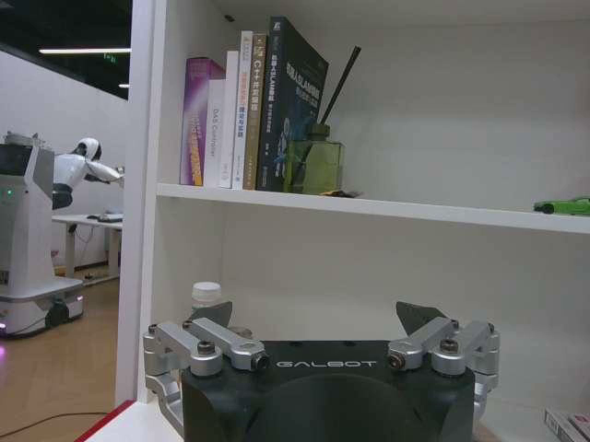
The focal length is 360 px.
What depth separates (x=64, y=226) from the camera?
3730 millimetres

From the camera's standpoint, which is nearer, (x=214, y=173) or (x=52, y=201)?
(x=214, y=173)

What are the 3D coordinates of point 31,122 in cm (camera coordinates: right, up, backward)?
(-253.7, 100.5, -347.4)

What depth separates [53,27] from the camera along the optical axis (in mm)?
5644

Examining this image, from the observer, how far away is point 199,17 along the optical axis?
59.7 cm

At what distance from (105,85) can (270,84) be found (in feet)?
20.769

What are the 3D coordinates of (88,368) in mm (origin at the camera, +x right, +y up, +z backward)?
(-1181, -818, -2066)

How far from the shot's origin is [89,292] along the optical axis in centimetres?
337.2

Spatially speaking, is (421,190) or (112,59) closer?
(421,190)

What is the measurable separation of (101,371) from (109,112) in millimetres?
3367

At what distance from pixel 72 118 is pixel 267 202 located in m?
4.275

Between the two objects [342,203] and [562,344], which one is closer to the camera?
[342,203]

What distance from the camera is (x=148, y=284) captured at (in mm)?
546

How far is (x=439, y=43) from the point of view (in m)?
0.640

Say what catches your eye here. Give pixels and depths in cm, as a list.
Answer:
- green toy car (561, 205): 42.4 cm

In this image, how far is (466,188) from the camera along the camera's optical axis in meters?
0.643

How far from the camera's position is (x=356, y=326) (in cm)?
71.0

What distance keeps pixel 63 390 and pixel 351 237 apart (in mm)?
1906
